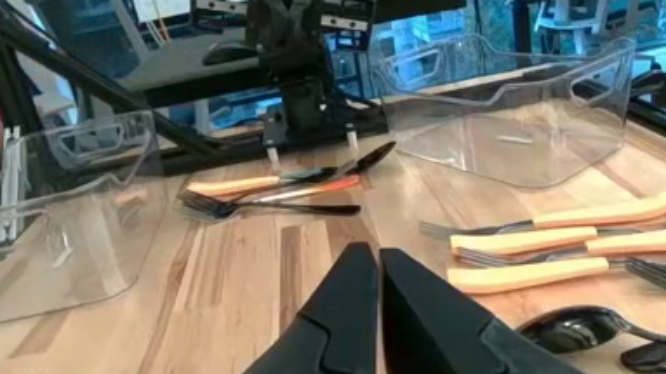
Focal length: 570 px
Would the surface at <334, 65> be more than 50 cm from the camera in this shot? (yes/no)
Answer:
yes
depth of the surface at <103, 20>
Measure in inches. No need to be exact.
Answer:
Roughly 82 in from the viewpoint.
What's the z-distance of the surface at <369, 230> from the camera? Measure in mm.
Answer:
Approximately 515 mm.
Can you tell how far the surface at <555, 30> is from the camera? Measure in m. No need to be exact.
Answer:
Roughly 3.47 m.
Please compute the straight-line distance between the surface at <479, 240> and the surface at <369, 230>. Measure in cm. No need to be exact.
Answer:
That's roughly 11 cm.
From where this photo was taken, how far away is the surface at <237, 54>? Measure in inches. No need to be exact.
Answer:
The camera is 45 in from the surface at <237, 54>.
